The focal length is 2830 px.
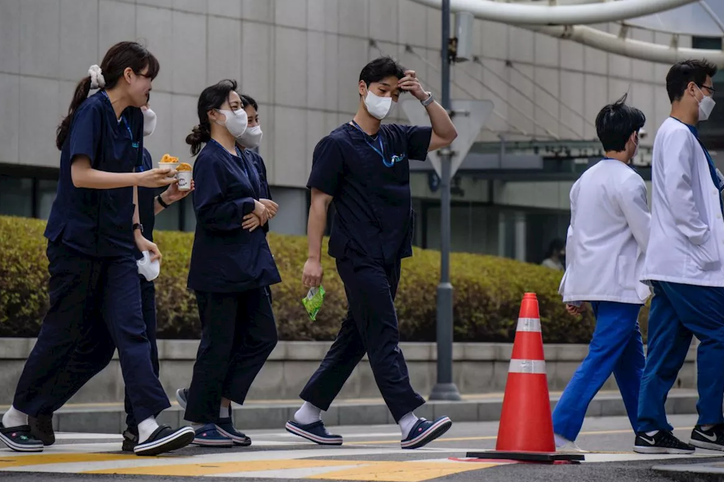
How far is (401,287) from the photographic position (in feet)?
104

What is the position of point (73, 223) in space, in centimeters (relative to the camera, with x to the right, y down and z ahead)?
(-132, -8, 1292)

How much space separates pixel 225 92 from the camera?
15.2 metres

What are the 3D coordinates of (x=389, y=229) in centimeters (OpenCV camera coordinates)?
(14, -6, 1443)

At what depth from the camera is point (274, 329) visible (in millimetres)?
15141

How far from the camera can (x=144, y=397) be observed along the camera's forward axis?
12.8 metres

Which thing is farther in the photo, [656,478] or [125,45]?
[125,45]

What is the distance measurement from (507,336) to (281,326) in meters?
5.22

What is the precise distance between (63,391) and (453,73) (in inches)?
1656

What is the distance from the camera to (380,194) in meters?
14.5

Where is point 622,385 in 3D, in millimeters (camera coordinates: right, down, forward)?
(1376, 760, 14944)

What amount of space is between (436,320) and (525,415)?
56.7 ft

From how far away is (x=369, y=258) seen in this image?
47.0 ft

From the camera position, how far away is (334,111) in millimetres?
52188

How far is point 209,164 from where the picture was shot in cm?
1481

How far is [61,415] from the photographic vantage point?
2113cm

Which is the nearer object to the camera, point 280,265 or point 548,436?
point 548,436

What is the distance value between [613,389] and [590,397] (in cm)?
2112

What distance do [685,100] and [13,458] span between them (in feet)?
13.5

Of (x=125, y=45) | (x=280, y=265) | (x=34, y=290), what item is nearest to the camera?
(x=125, y=45)

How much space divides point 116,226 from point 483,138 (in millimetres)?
43044

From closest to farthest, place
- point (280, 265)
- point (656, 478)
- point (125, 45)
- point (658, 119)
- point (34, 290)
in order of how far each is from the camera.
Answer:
1. point (656, 478)
2. point (125, 45)
3. point (34, 290)
4. point (280, 265)
5. point (658, 119)

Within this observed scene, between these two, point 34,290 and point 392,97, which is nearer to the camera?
point 392,97
